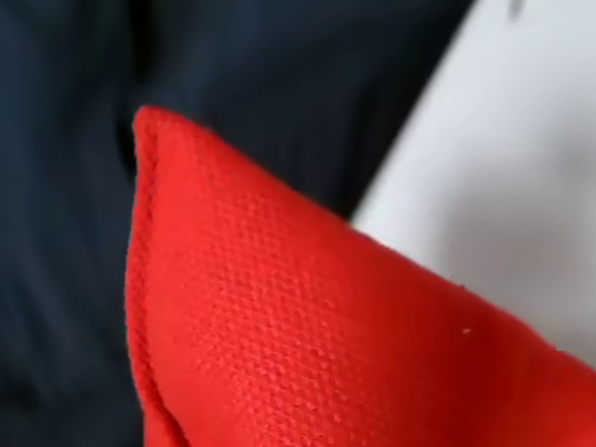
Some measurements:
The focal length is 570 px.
1. Which object lies further away from the lens, point <420, 165> or point <148, 87>?
Point <148, 87>.
2. Estimate how far from the lens point <548, 316> is. A rough figure will do.
27 centimeters.
3. What is the depth value of point <37, 271>? A rough figure will do.
53 centimeters.
